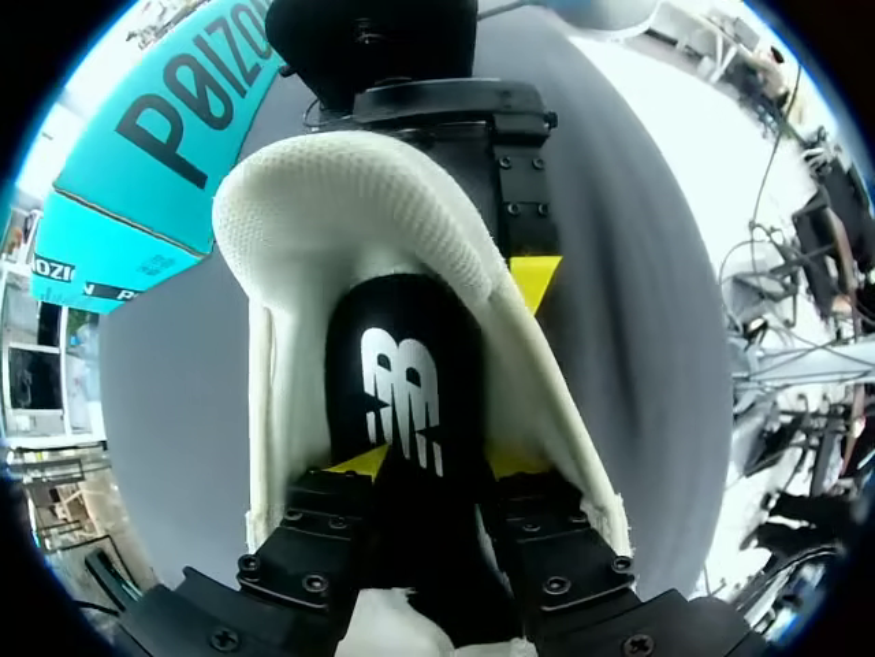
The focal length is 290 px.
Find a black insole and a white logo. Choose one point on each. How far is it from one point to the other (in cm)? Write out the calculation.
Black insole: pixel (405, 345), depth: about 10.6 cm
White logo: pixel (399, 372), depth: about 10.7 cm
Gap in the image plane: about 1.1 cm
Depth gap = 10.7 - 10.6 = 0.1 cm
Distance = sqrt(gap in the image plane^2 + depth gap^2) = sqrt(1.1^2 + 0.1^2) = 1.1 cm
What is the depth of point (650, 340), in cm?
13.3
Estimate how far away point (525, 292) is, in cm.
10.4
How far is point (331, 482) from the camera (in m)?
0.079
